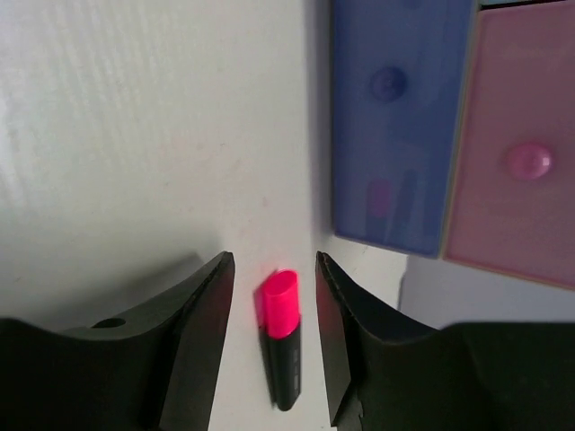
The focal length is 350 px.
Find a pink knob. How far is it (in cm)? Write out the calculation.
Pixel: (530, 161)
Edge pixels: (530, 143), (530, 180)
Apparent size = 180 - 143 = 37 px
Real size ~ 2.0 cm
Depth = focal length * real size / apparent size = 350 * 2.0 / 37 = 18.9 cm
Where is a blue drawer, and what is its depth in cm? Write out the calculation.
Pixel: (400, 49)
Edge pixels: (333, 127), (458, 128)
Apparent size = sqrt((458 - 333)**2 + (128 - 127)**2) = 125 px
Real size ~ 7.8 cm
Depth = focal length * real size / apparent size = 350 * 7.8 / 125 = 21.8 cm
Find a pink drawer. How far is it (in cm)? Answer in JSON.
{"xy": [512, 224], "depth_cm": 20.6}
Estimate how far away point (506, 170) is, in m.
0.20
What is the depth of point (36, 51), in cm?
8.8
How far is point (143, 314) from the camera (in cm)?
8.2
